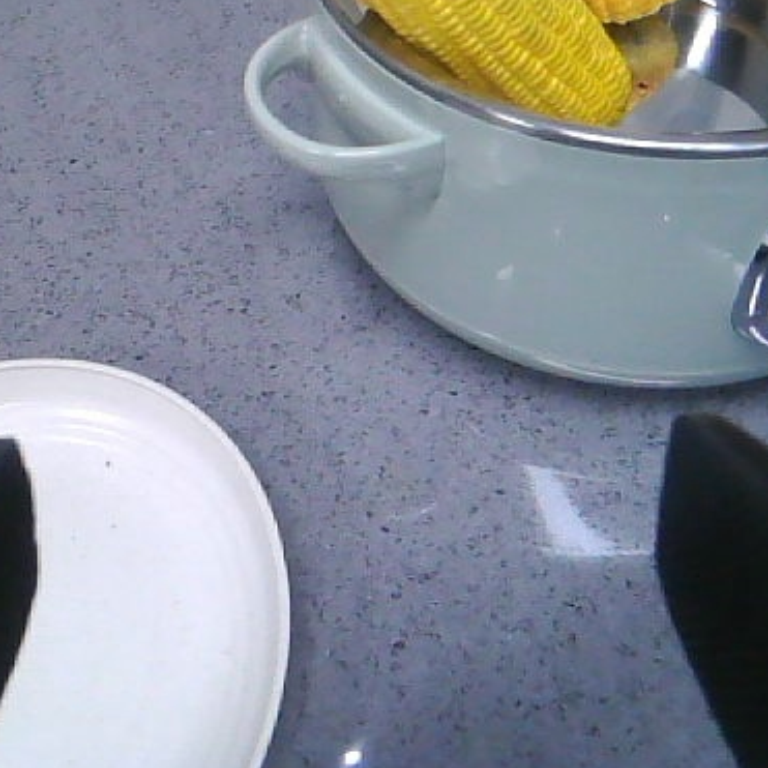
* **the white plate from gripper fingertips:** 231 mm
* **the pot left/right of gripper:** right
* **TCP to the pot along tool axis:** 165 mm
